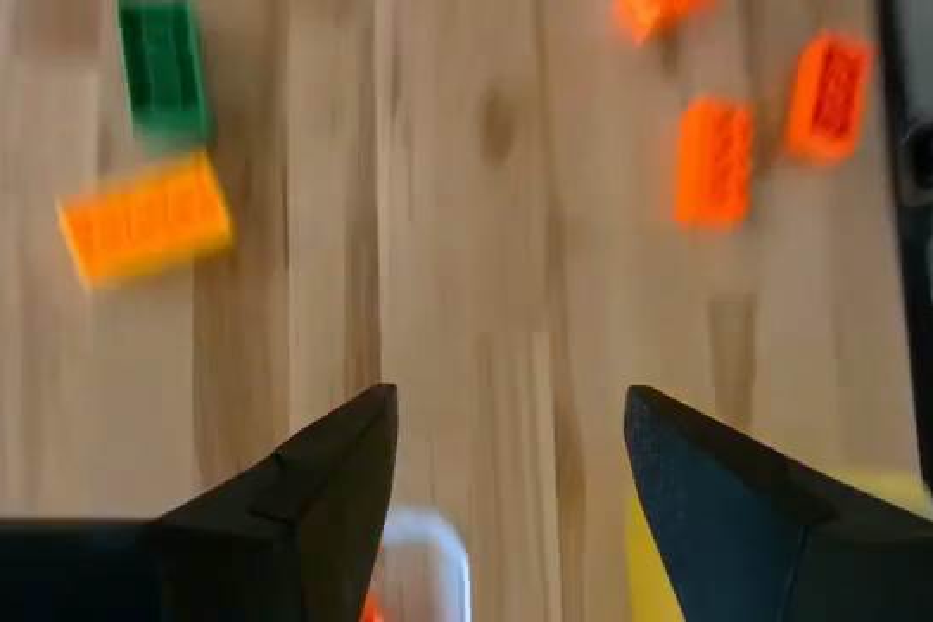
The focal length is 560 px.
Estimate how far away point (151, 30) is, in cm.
25.6
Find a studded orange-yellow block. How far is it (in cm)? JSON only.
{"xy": [139, 227], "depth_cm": 24.6}
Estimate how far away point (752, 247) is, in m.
0.327
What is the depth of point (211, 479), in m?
0.263
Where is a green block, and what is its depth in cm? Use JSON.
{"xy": [168, 104], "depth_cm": 25.5}
